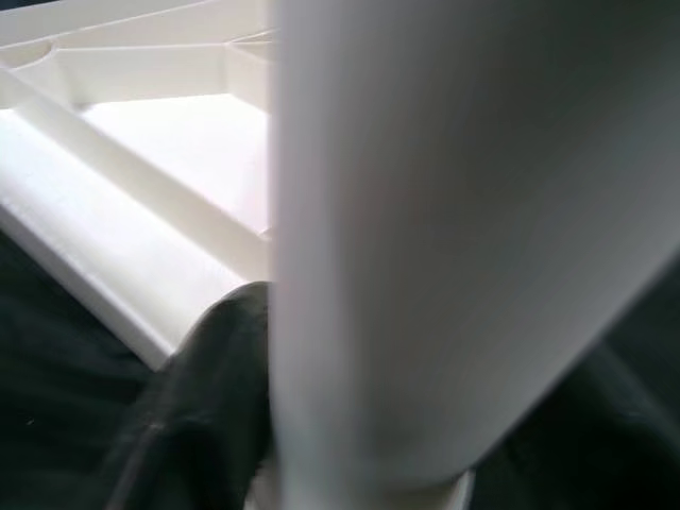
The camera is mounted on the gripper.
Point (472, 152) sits 5.1 cm from the camera.
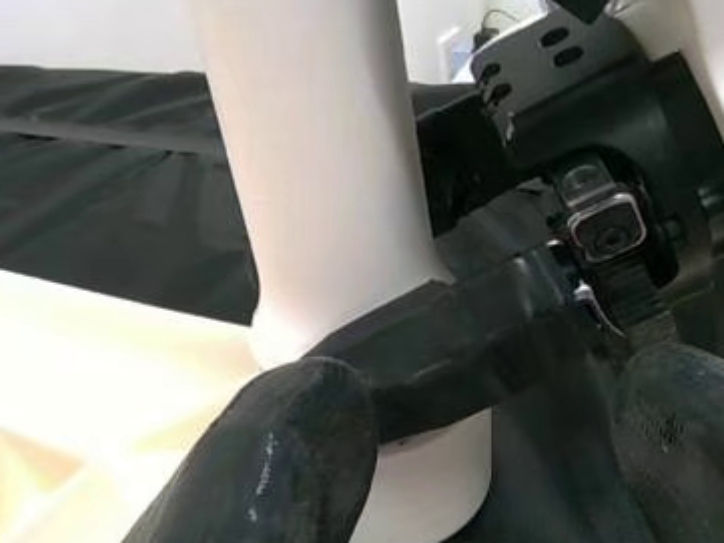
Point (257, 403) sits 8.2 cm from the camera.
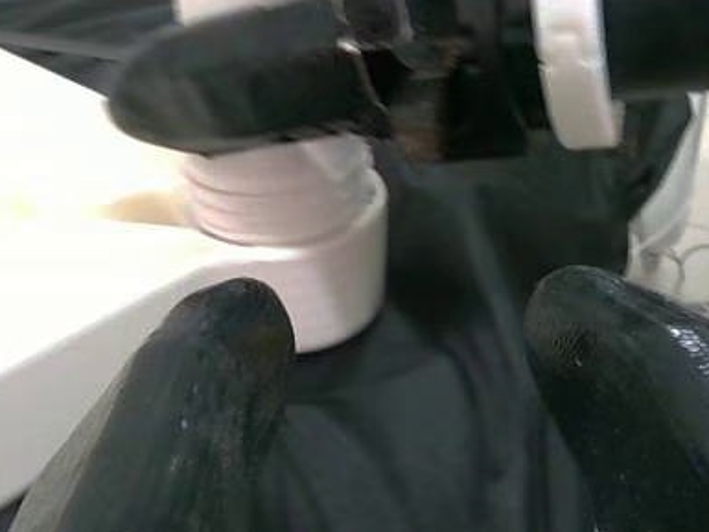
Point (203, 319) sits 8.1 cm from the camera.
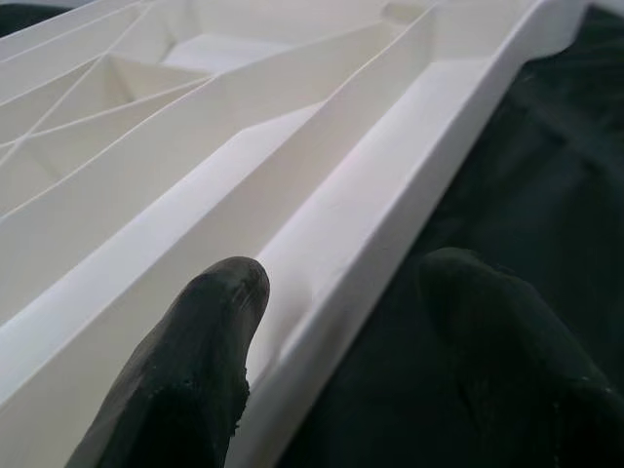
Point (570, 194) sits 17.6 cm from the camera.
